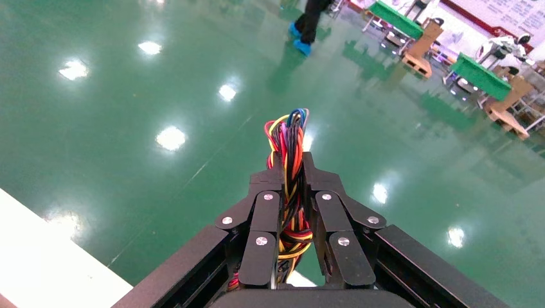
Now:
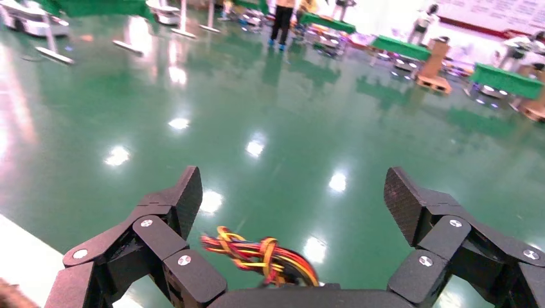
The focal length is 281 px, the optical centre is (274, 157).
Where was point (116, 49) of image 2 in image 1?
out of view
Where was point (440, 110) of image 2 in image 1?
[416, 92]
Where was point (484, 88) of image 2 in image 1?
[460, 80]
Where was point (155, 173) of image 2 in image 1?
[115, 97]
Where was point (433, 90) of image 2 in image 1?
[415, 71]
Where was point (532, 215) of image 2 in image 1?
[466, 205]
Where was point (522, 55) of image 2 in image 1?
[502, 55]
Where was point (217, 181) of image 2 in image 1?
[183, 120]
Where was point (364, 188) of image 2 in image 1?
[328, 154]
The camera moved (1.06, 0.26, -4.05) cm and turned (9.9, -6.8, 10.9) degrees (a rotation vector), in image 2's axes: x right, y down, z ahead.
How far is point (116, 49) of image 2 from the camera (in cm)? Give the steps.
Same point in image 1: out of view, so can't triangulate
Estimated depth ≈ 307.8 cm
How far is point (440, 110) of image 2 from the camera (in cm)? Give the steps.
Same point in image 1: (416, 92)
Lens distortion: small
Without the rotation = (416, 92) rotated by (-9.9, 6.8, -10.9) degrees = (444, 109)
Disparity in x = 444 − 440 = 4 px, too small to triangulate
Estimated depth ≈ 353.1 cm
